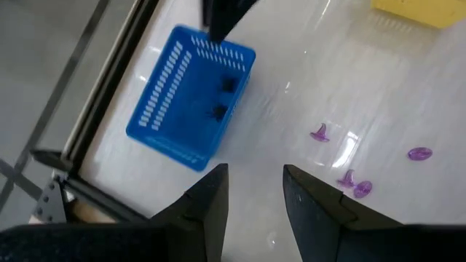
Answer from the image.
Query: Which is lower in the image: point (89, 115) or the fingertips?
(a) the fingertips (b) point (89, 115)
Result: (a)
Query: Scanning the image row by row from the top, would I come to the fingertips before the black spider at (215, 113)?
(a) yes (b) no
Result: (b)
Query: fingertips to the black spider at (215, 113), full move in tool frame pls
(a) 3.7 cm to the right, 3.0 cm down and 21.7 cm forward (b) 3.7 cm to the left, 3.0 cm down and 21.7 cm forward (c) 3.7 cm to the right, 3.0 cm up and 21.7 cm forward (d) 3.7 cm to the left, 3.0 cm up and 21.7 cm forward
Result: (b)
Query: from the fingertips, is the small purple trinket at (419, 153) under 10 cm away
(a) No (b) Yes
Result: (a)
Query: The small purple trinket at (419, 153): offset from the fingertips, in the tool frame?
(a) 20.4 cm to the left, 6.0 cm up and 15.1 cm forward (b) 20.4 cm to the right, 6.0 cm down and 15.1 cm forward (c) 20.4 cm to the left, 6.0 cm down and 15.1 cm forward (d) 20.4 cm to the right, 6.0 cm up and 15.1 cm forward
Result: (b)
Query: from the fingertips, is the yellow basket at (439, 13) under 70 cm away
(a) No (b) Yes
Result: (b)
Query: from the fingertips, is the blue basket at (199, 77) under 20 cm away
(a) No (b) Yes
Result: (a)
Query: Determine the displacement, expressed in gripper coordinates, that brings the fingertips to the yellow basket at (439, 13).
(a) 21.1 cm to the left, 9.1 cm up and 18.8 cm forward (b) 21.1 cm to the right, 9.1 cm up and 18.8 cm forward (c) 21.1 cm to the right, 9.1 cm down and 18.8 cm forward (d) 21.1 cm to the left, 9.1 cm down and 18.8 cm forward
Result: (b)
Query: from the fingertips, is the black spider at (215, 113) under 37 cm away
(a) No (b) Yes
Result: (b)
